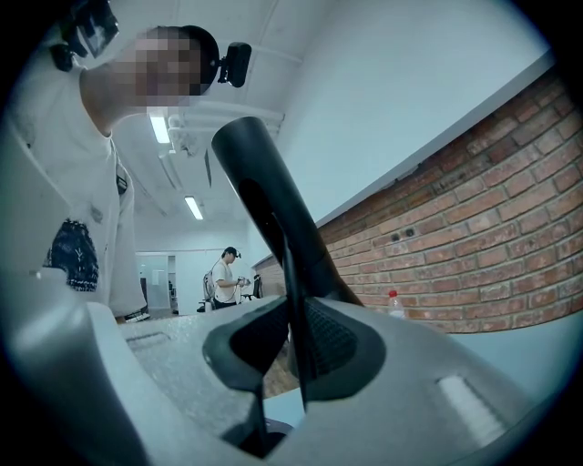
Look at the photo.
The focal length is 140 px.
Distance of the spot at x=220, y=218 from the lens? Use a full sentence.
Answer: The range from the camera to the spot at x=220, y=218 is 432.4 cm.
Assess if the spot at x=316, y=113 is at a larger distance from the camera than the spot at x=393, y=277.
Answer: Yes.
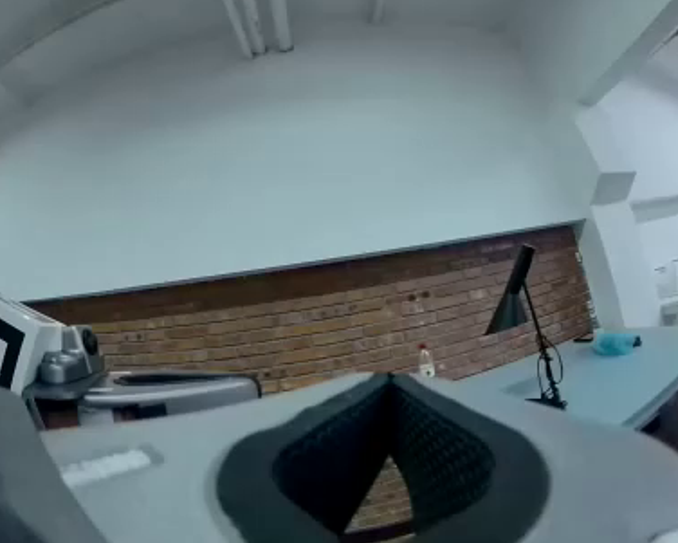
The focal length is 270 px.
Distance of the spot at x=581, y=298 from the lens? Use a full sentence.
Answer: The range from the camera to the spot at x=581, y=298 is 126.5 cm.
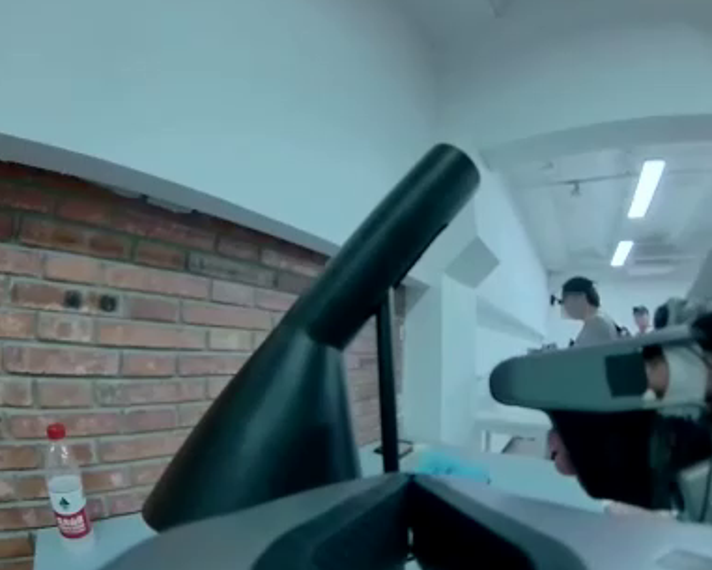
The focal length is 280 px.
Distance of the spot at x=410, y=326 from the lens? Use a full sentence.
Answer: The range from the camera to the spot at x=410, y=326 is 127.5 cm.
